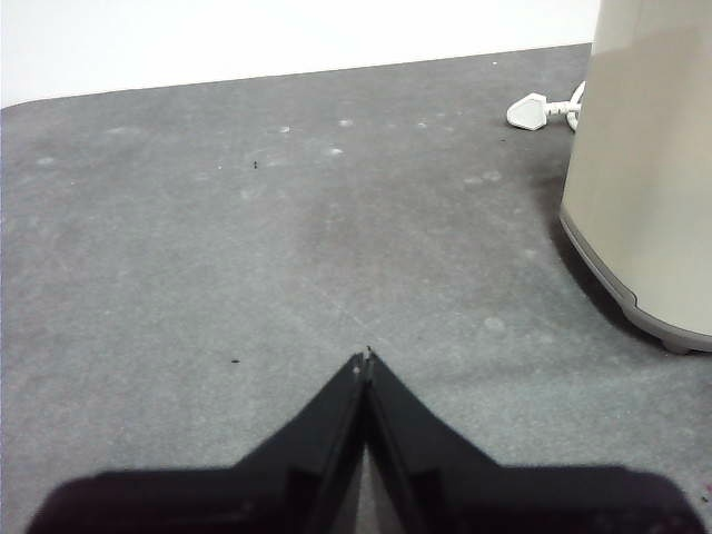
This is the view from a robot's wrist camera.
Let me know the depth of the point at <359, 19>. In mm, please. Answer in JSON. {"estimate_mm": 670}
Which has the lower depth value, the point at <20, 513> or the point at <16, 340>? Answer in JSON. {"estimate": "point at <20, 513>"}
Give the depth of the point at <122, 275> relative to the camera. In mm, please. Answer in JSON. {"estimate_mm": 344}
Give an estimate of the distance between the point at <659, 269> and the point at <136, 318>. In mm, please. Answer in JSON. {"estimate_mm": 286}
